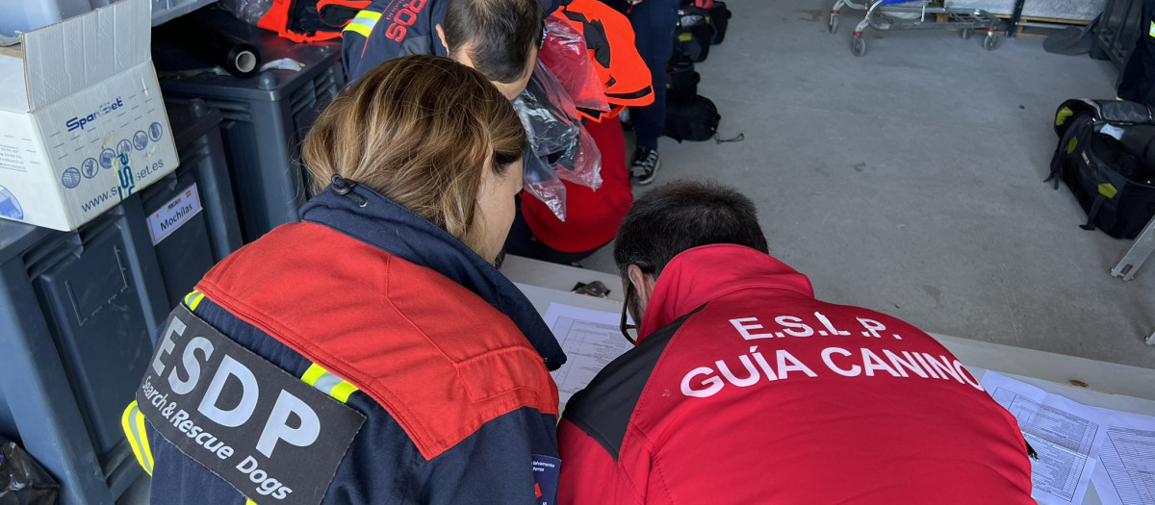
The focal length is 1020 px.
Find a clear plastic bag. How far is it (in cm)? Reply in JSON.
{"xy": [558, 131], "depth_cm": 220.8}
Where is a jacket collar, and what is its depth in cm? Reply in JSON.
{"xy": [429, 254], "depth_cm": 117.9}
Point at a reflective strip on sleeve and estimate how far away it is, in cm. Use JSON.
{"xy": [138, 436], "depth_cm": 121.6}
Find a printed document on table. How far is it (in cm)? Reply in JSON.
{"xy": [583, 343], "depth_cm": 177.2}
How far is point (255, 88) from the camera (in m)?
2.163
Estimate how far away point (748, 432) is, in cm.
114.6
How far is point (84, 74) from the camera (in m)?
1.592
